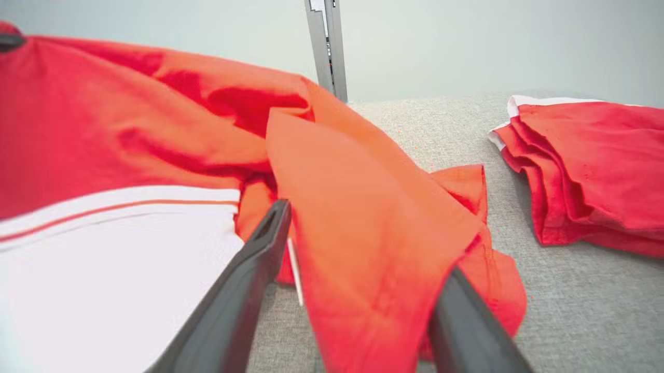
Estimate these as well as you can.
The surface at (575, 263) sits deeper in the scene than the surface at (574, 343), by 1.1 inches.
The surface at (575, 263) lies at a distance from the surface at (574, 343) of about 1.9 inches.
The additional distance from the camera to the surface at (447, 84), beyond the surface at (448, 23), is 3.0 inches.
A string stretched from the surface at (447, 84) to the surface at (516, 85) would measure 6.2 inches.
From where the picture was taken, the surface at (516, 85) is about 22.6 inches away.
